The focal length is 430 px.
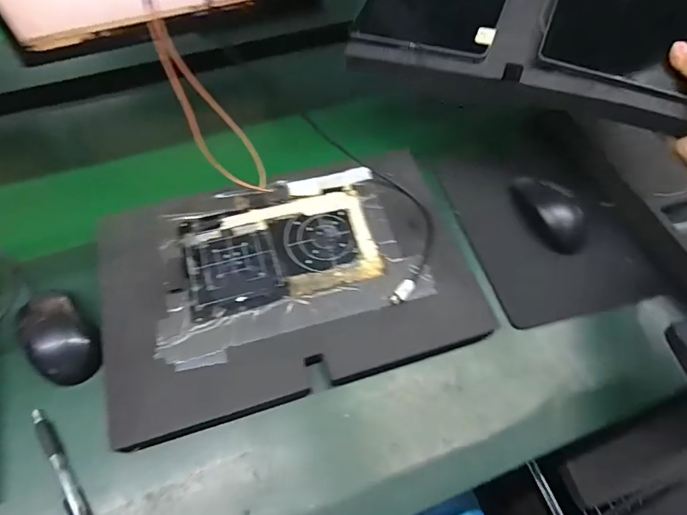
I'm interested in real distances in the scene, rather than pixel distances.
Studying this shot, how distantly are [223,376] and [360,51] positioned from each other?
1.307 ft

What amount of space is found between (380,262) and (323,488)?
0.228 m

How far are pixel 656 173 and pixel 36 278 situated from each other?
73.8 cm

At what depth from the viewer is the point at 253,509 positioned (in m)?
0.377

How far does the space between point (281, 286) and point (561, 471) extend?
0.422 m

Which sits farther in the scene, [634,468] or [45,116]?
[45,116]

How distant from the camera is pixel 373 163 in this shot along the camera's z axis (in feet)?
1.785

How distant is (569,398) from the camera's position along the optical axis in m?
0.448

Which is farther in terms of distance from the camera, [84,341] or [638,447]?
[638,447]

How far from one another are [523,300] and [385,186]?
217 mm

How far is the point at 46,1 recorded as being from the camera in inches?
21.57

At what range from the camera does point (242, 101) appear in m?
0.752

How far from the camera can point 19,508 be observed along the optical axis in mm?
371

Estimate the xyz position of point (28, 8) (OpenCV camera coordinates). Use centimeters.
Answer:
(-40.8, -32.2, 54.4)

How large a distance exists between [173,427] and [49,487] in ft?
0.377

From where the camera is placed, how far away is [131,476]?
0.389m

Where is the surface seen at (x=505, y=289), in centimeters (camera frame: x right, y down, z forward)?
(20.0, 3.9, 53.4)

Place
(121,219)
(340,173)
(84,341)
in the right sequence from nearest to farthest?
(84,341) → (121,219) → (340,173)

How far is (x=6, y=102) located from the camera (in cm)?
65.8

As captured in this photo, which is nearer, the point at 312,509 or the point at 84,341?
the point at 312,509

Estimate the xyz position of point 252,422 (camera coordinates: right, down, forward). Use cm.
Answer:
(-8.8, 15.8, 40.9)

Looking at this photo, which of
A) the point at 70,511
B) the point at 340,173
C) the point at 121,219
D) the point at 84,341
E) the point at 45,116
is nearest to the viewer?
the point at 70,511

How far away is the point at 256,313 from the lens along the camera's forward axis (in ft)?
1.453
